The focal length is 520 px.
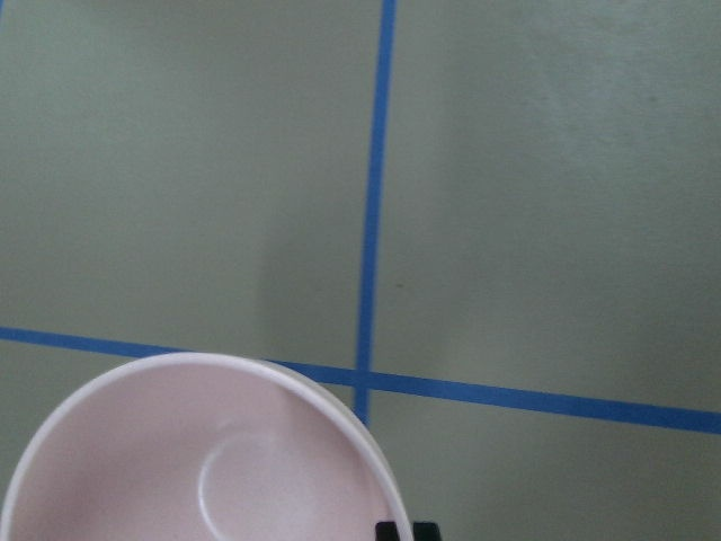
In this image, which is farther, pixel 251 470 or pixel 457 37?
pixel 457 37

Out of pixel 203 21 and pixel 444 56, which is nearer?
pixel 444 56

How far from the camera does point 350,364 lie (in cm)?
30.5

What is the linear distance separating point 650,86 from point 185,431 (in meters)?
0.28

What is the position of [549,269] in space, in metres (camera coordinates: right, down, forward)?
(0.101, 0.001, 0.278)

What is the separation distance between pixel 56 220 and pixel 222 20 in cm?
19.5

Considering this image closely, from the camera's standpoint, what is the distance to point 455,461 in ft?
0.91

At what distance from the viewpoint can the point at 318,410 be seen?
7.20 inches

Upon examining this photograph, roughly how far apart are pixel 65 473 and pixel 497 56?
294mm

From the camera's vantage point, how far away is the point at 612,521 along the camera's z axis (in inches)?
9.88

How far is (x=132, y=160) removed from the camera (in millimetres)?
381

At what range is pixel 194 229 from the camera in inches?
13.96

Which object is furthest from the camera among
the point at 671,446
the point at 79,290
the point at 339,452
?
the point at 79,290

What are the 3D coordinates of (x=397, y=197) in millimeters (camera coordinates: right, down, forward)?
(22, -42, 311)

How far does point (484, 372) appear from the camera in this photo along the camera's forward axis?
0.28 meters

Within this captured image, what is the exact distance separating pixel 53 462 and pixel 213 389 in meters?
0.05

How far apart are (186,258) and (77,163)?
0.430 feet

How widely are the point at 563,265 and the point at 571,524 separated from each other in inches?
5.11

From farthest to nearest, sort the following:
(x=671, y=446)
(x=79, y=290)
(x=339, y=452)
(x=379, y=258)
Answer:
(x=79, y=290)
(x=379, y=258)
(x=671, y=446)
(x=339, y=452)

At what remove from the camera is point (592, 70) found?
0.28 metres

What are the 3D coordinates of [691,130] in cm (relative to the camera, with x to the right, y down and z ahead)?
(16.9, -7.1, 26.5)

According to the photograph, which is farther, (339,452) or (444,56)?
(444,56)

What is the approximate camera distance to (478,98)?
0.997ft
